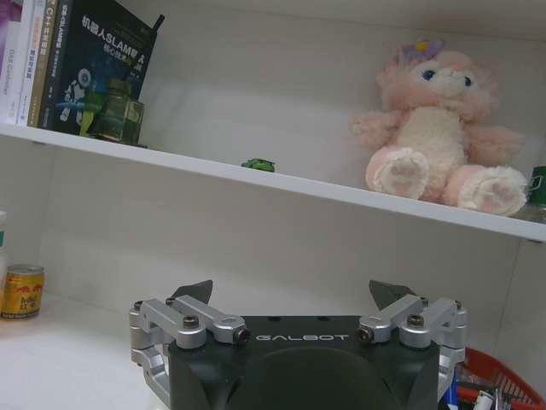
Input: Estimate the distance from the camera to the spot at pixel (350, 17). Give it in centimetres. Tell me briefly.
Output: About 62.1 centimetres from the camera.
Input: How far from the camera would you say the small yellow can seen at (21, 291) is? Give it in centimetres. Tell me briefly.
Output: Looks like 60.0 centimetres.
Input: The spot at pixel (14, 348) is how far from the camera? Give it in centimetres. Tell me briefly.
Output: The depth is 53.0 centimetres.
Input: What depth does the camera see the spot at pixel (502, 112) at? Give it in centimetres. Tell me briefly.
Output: I'd estimate 59.1 centimetres.
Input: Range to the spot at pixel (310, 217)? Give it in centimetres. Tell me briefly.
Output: It's roughly 65.5 centimetres from the lens.
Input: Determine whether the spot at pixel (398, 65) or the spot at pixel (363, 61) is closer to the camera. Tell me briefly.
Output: The spot at pixel (398, 65) is in front.
